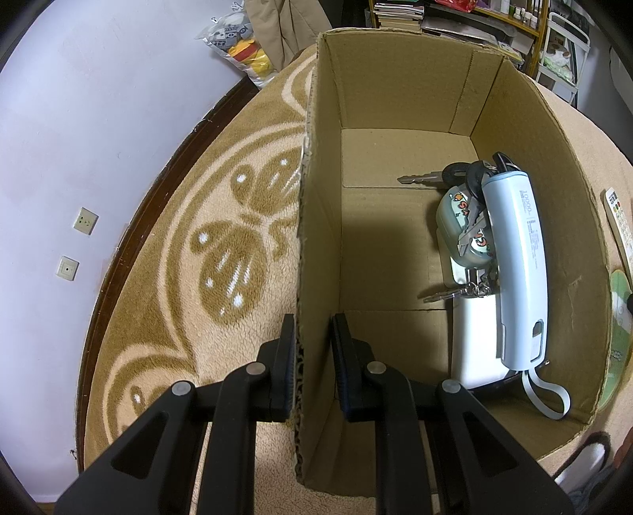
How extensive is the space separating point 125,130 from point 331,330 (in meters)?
0.998

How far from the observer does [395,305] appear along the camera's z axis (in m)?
0.160

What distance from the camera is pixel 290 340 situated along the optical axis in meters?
0.092

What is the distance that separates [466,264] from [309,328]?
10.7cm

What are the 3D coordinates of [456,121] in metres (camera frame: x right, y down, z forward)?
(0.132, -0.127, 0.171)

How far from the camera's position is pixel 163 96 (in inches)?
26.15

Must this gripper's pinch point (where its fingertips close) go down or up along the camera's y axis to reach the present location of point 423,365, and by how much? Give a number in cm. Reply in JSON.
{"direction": "down", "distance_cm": 3.8}

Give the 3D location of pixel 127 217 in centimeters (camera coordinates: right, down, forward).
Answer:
(-77.3, -17.3, 79.3)

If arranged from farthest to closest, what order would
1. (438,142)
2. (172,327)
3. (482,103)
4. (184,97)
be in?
(184,97) > (172,327) > (438,142) > (482,103)

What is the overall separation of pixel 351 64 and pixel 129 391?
0.402 metres

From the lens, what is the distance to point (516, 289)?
0.091 m

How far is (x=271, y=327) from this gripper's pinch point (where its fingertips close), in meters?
0.066

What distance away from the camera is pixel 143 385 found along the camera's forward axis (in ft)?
0.660

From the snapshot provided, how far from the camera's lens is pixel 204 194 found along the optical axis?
10.18 inches

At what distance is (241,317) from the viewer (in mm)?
195

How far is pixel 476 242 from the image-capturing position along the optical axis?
11.7cm

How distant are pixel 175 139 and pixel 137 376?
975mm

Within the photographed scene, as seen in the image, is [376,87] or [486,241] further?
[376,87]

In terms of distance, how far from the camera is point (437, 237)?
165 mm

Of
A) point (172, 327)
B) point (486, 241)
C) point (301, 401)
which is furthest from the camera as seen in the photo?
point (172, 327)

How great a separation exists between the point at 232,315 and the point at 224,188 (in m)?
0.140

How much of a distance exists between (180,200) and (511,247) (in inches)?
12.94

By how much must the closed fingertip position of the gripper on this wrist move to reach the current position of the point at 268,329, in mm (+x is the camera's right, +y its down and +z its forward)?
(-35, 20, 55)

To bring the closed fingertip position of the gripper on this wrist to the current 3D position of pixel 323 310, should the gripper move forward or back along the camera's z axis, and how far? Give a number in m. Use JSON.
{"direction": "back", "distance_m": 0.022}

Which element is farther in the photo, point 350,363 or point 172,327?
point 172,327

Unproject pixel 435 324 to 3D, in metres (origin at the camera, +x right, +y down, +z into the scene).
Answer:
(0.084, 0.045, 0.150)

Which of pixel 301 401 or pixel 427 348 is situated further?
pixel 427 348
